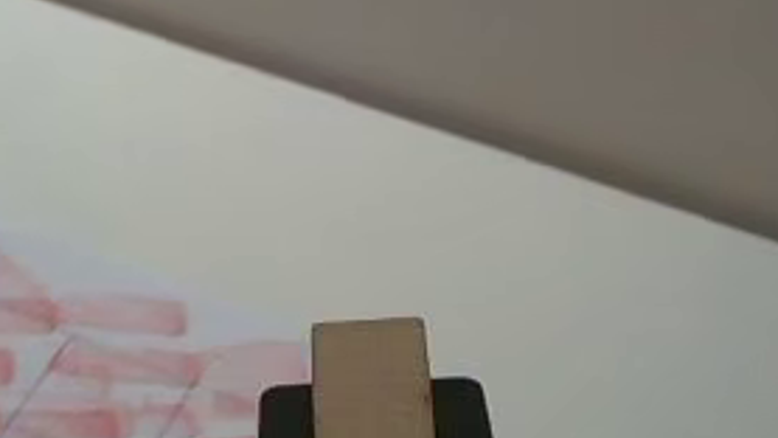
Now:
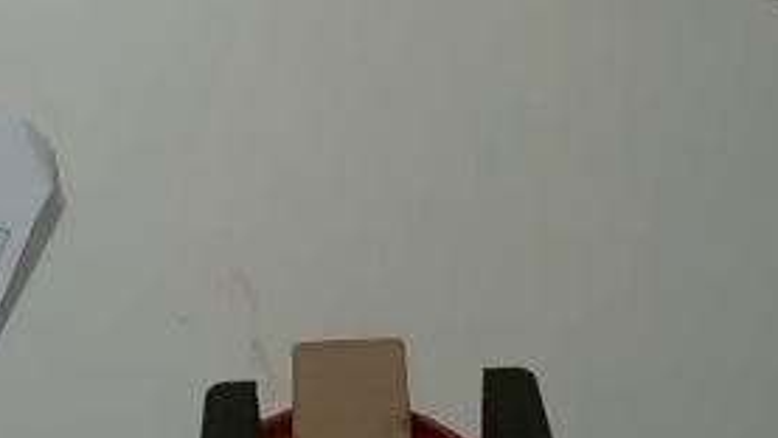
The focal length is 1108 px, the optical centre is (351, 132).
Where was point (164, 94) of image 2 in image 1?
[545, 368]
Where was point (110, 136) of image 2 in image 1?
[506, 400]
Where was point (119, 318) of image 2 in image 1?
out of view
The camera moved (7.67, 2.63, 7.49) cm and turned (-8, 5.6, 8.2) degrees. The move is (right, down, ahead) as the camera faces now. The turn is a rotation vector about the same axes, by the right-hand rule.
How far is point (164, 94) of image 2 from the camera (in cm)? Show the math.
Same point in image 1: (545, 368)
Lens distortion: small
Without the rotation = (545, 368) rotated by (8, -5.6, -8.2) degrees = (452, 187)
Shift in x = 452 - 164 = 288 px
Pixels from centre = 452 - 351 = 101 px
Depth = (focal length × move right - pixels from centre × move ahead) / shift = (1108 × 7.67 - 101 × 7.49) / 288 = (8498.36 - 756.49) / 288 = 7741.87 / 288 = 26.9 cm
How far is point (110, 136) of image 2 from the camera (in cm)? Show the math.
Same point in image 1: (506, 400)
Lens distortion: small
Without the rotation = (506, 400) rotated by (8, -5.6, -8.2) degrees = (419, 223)
Shift in x = 419 - 110 = 309 px
Pixels from centre = 419 - 351 = 68 px
Depth = (focal length × move right - pixels from centre × move ahead) / shift = (1108 × 7.67 - 68 × 7.49) / 309 = (8498.36 - 509.32) / 309 = 7989.04 / 309 = 25.9 cm
